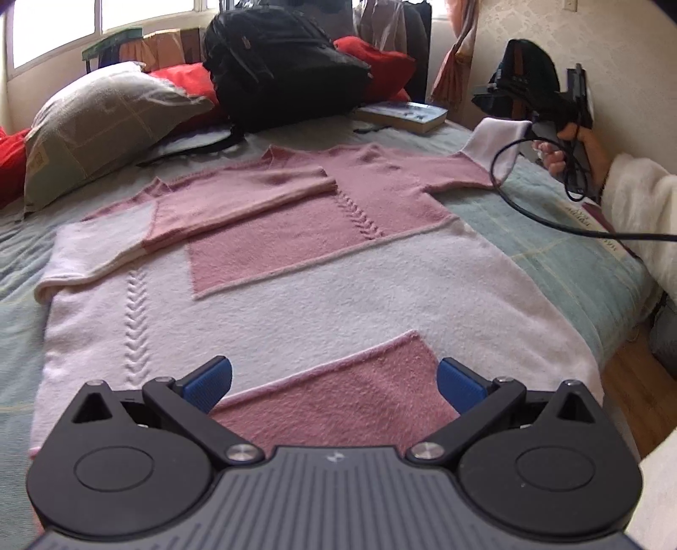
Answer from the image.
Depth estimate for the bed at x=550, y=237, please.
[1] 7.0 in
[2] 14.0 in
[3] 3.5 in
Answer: 2
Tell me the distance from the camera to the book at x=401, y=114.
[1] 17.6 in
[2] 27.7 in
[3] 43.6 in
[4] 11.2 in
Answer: 2
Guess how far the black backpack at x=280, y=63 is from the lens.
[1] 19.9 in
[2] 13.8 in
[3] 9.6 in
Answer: 1
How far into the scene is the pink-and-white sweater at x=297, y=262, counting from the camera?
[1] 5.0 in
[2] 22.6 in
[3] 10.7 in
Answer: 3
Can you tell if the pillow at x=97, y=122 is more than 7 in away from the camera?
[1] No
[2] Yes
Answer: 2
